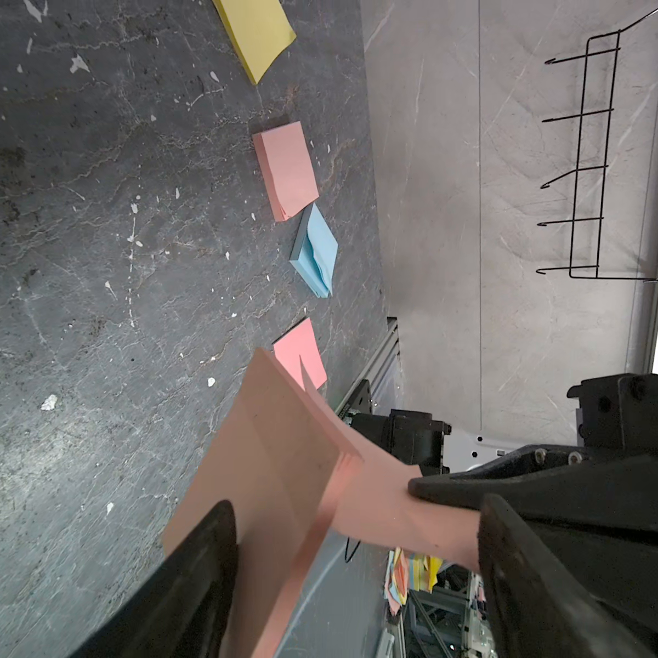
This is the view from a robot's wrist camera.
What forward distance along the tool axis separates the fingertips from the creased yellow page near (259,30)? Use millimeters.
333 mm
Shift the hand to face the creased yellow page near (259,30): how much over and up or down? Use millimeters.
left by 87 mm, up by 150 mm
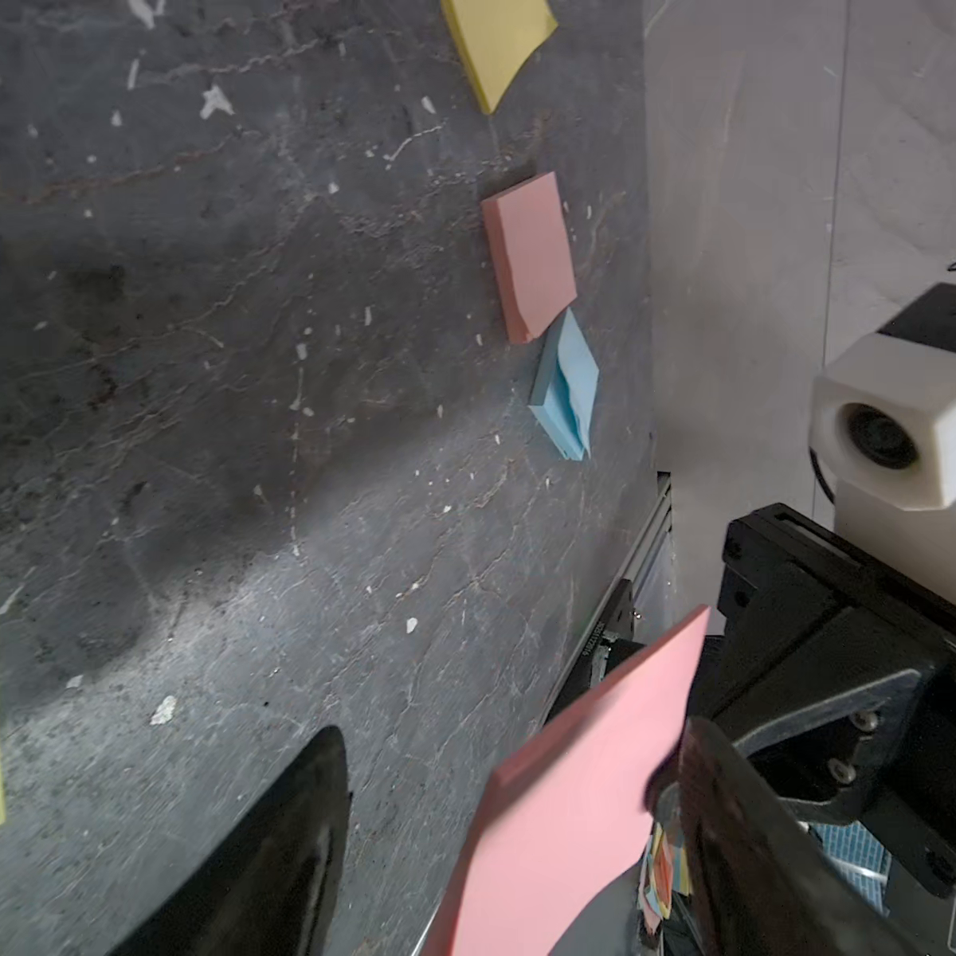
Shift the hand to face the thin pink page near (525,904): how much over and up or down? Use millimeters.
right by 2 mm, down by 32 mm
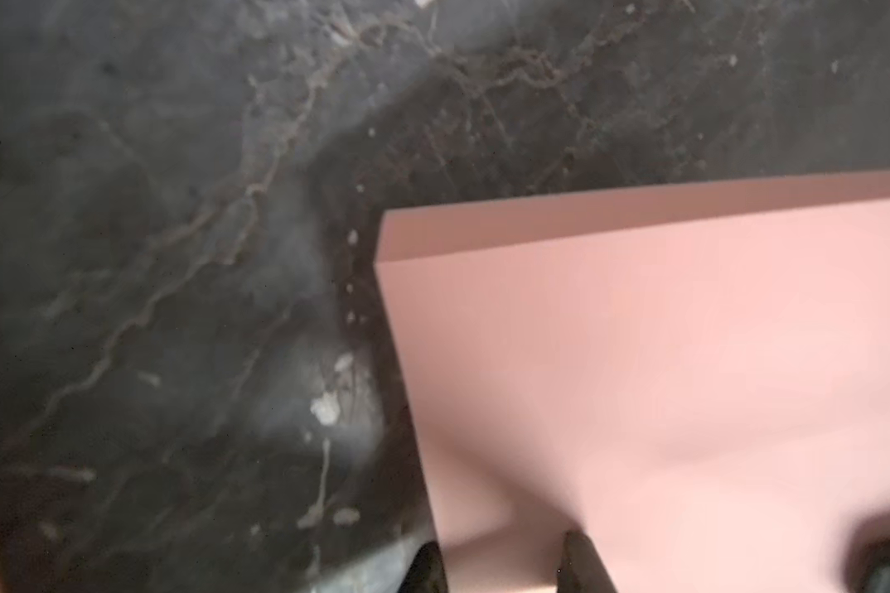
Shift the hand to face the thin pink page near (703,459): how much over and up or down? Use millimeters.
right by 29 mm, up by 27 mm
